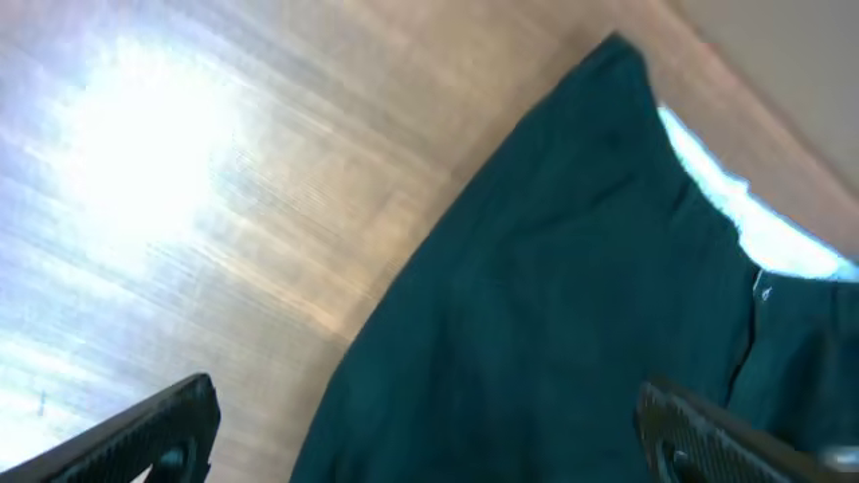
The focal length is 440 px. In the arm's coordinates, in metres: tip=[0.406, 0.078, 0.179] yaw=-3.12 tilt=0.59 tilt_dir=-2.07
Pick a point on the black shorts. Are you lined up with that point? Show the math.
Black shorts: at (580, 286)
Going straight down, the gripper lands at: (332, 308)
Gap right in the image: about 0.188 m
Gap up in the image: about 0.012 m
Image right, in the arm's axes = (cos(yaw), sin(yaw)) = (cos(-3.12), sin(-3.12)) = (-1.000, -0.022)
Image up, in the arm's axes = (-sin(yaw), cos(yaw)) = (0.022, -1.000)
Move = gap right * image right + gap up * image up = 0.188 * (-1.000, -0.022) + 0.012 * (0.022, -1.000) = (-0.188, -0.016) m
New position = tip + move = (0.406, 0.078) + (-0.188, -0.016) = (0.218, 0.062) m
Distance to move = sqrt((-0.188)^2 + (-0.016)^2) = 0.189 m
Lined up (within 0.02 m)? 0.189 >= 0.02, so no
